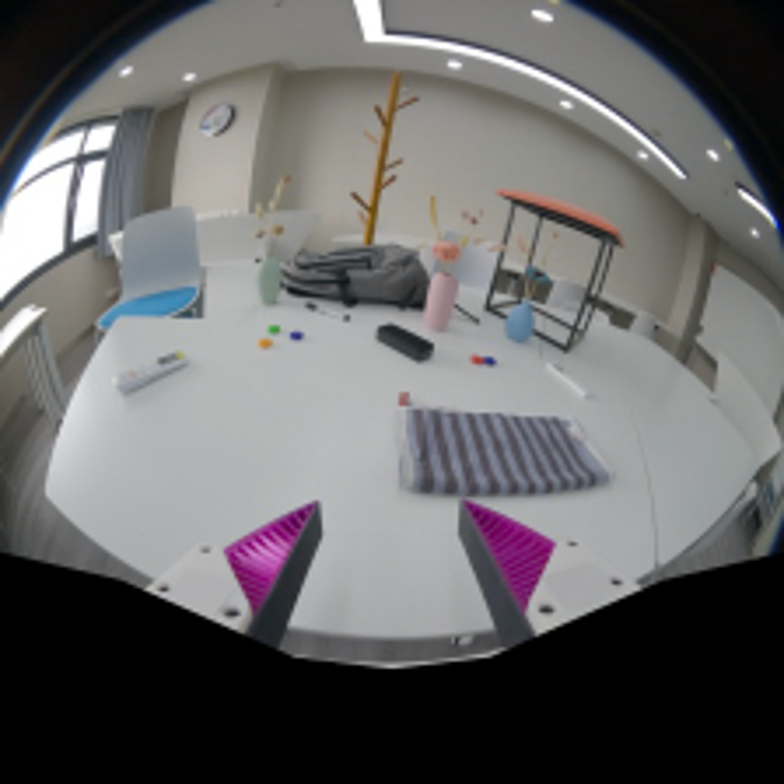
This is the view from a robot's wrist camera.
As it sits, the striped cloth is 2.0 cm tall.
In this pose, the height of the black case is 3.5 cm.
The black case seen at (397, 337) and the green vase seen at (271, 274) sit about 40.8 cm from each other.
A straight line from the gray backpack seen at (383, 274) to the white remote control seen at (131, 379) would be 70.8 cm long.
